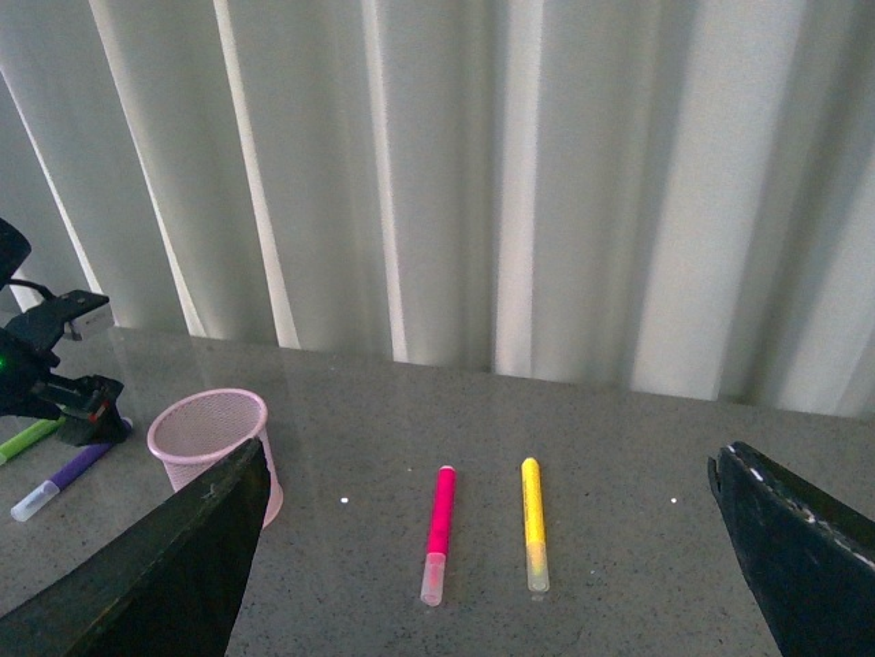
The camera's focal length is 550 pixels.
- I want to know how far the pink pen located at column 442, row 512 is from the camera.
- 0.458 m
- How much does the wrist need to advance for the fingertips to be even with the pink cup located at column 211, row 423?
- 0.300 m
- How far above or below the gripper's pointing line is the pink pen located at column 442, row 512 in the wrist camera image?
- down by 0.289 m
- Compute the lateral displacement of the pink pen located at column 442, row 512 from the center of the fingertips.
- left by 0.005 m
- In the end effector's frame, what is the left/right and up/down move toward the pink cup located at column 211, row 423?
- left by 0.209 m / down by 0.238 m
